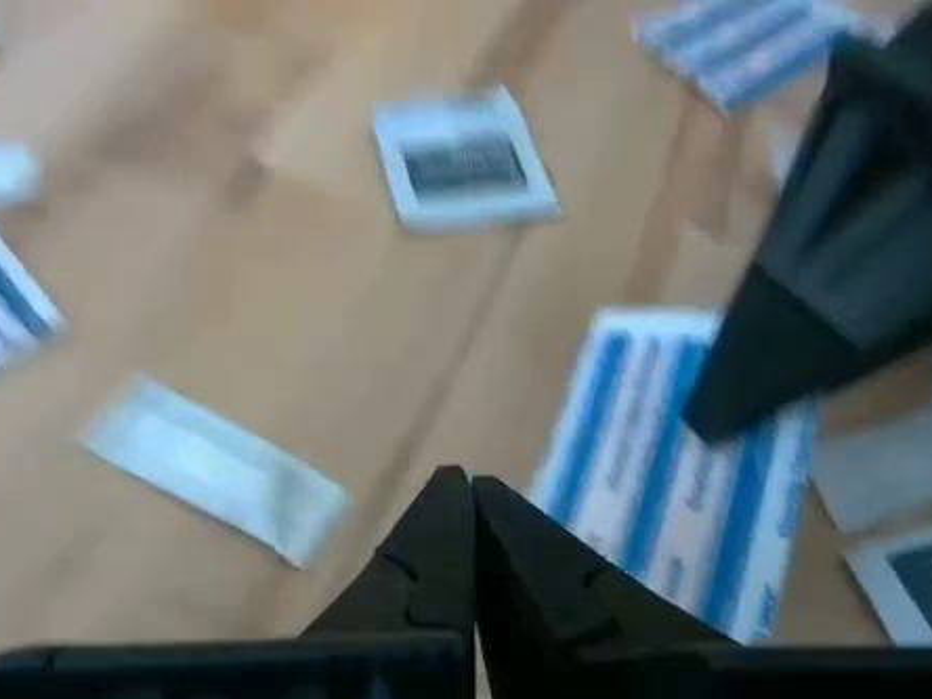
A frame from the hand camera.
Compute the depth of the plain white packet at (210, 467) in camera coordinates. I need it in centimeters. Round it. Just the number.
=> 16
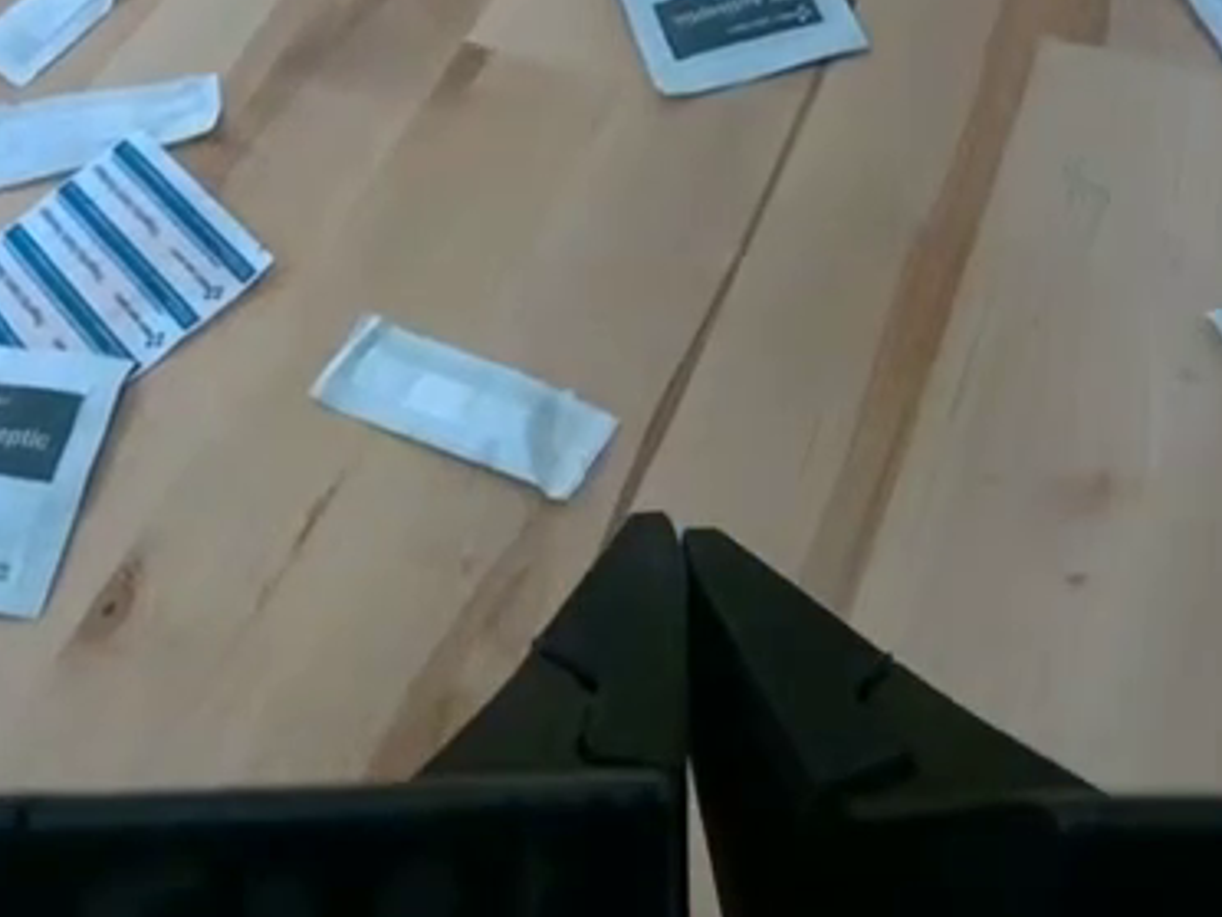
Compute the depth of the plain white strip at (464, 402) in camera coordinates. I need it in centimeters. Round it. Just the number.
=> 21
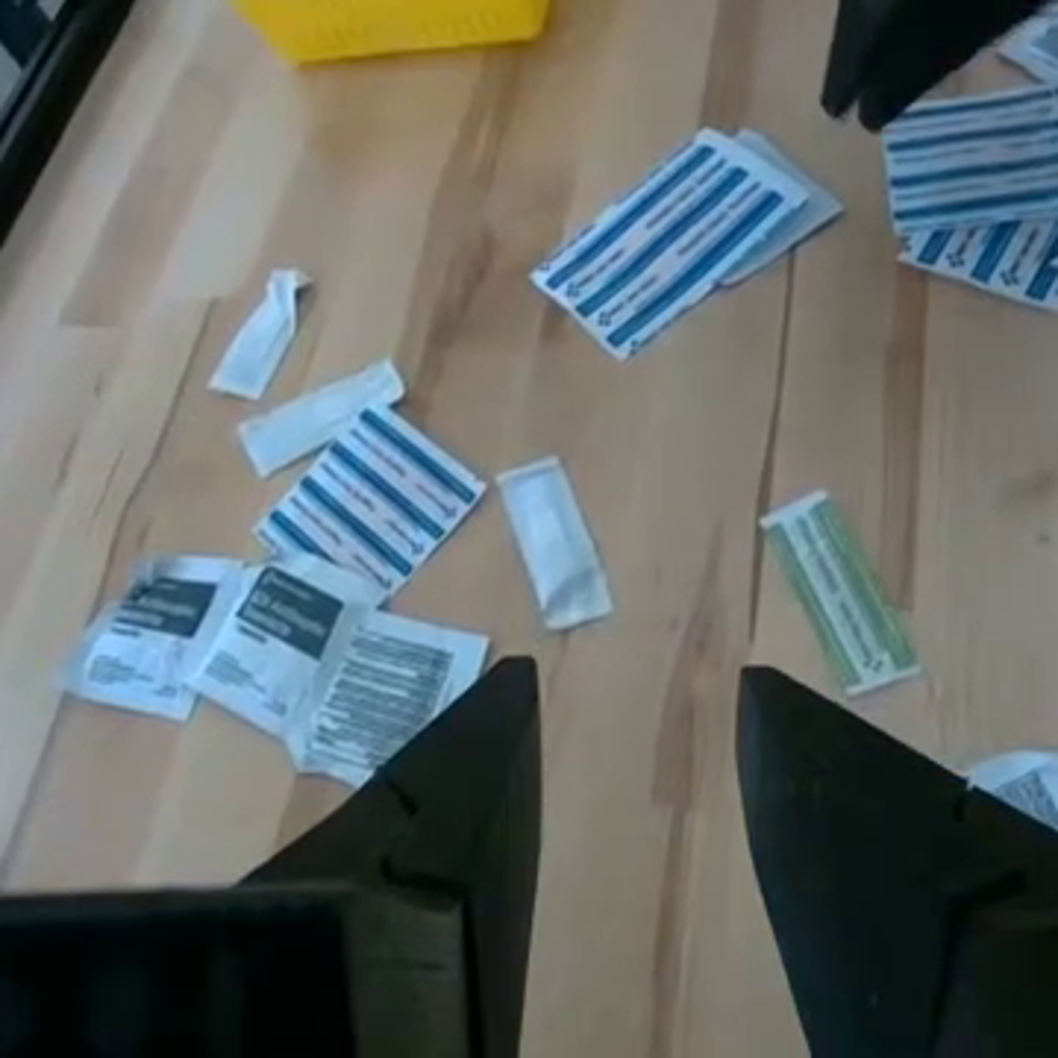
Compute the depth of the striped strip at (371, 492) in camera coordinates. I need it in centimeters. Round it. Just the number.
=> 33
